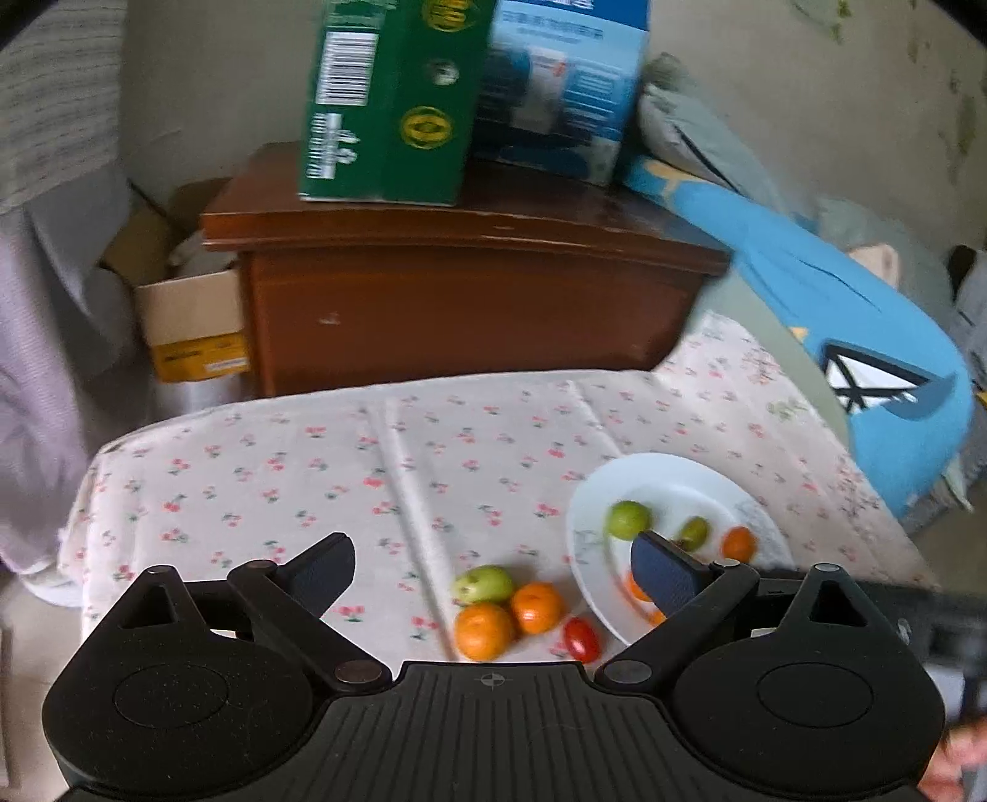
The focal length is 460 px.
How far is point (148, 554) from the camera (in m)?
0.233
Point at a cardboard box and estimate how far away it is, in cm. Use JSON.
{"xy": [190, 318], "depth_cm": 40.5}
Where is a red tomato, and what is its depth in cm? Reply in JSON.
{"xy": [580, 641], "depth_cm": 24.8}
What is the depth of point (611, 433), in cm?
42.0
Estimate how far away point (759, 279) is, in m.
0.395
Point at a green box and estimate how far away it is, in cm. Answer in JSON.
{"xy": [399, 68], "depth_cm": 22.4}
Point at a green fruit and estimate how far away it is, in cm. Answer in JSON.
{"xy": [628, 519], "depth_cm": 31.1}
